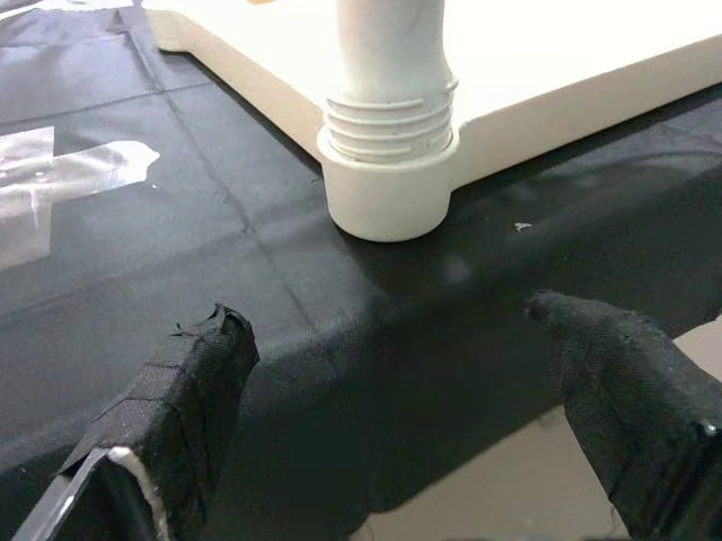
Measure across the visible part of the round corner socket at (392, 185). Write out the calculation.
Actual size ≈ 4.9 cm
Edge pixels: (325, 184), (450, 187)
Size in the image = √((450 - 325)² + (187 - 184)²) = 125 px
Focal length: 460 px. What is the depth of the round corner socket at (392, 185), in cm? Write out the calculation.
Depth = focal length × actual size / size in the image = 460 × 4.9 / 125 = 18.0 cm
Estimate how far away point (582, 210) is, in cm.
19.9
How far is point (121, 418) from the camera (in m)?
0.06
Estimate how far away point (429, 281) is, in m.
0.17
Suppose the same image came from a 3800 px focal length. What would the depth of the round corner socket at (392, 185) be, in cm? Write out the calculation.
Depth = focal length × actual size / size in the image = 3800 × 4.9 / 125 = 149.0 cm
